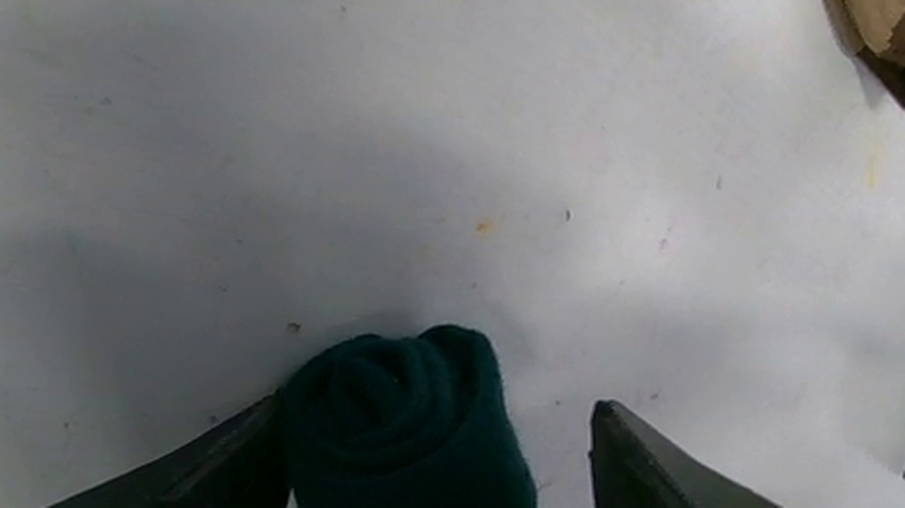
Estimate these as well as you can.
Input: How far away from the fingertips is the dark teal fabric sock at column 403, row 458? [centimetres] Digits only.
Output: 1.7
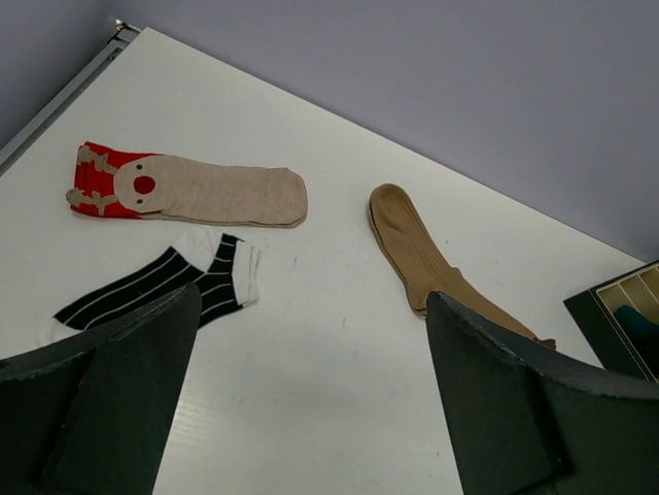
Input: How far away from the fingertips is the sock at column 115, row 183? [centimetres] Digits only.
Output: 34.8
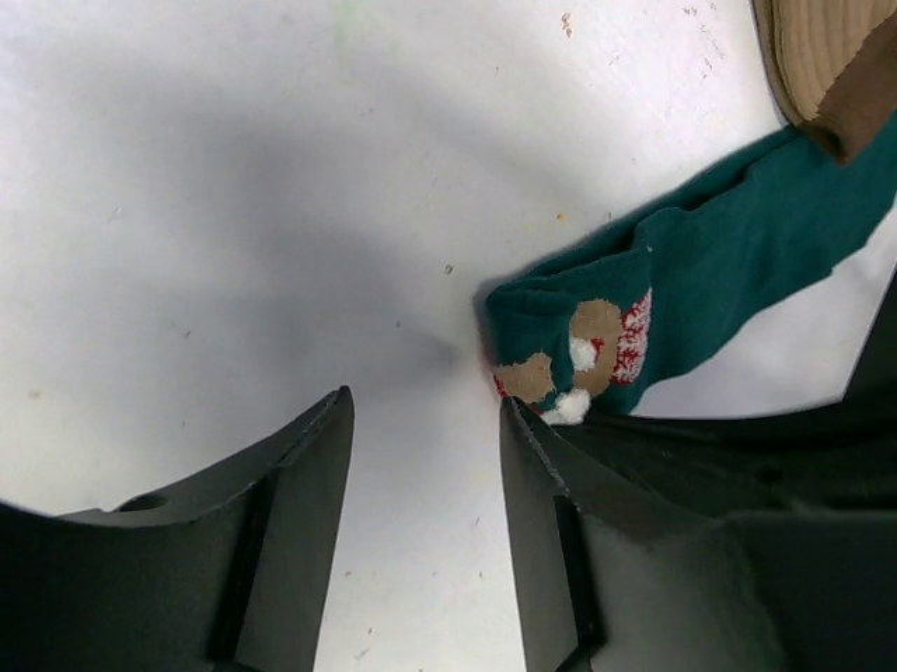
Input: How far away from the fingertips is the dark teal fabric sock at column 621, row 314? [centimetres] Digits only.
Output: 8.4
